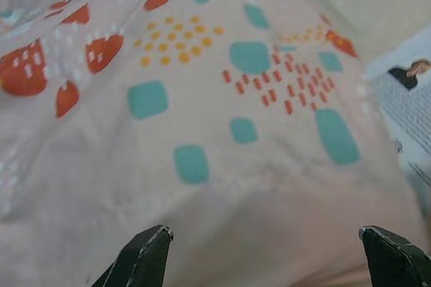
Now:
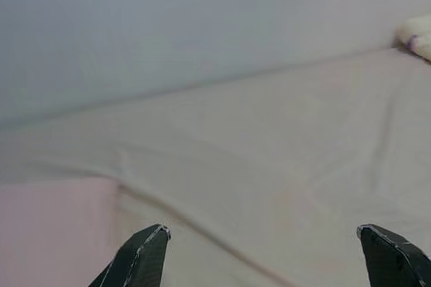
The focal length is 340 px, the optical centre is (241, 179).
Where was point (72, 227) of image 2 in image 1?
out of view
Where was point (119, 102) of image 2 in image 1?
out of view
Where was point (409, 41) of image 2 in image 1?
out of view
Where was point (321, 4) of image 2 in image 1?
out of view
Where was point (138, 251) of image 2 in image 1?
on the gripper
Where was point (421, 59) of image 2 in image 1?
out of view
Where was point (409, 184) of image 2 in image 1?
out of view
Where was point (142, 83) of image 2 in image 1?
out of view
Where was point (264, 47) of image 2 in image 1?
out of view
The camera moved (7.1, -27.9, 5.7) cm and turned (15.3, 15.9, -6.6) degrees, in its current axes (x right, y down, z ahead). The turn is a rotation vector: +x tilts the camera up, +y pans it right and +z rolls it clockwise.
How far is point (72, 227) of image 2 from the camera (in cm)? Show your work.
Same point in image 1: out of view, so can't triangulate
Estimated depth ≈ 42.8 cm
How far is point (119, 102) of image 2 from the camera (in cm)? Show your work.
Same point in image 1: out of view, so can't triangulate
Estimated depth ≈ 82.5 cm
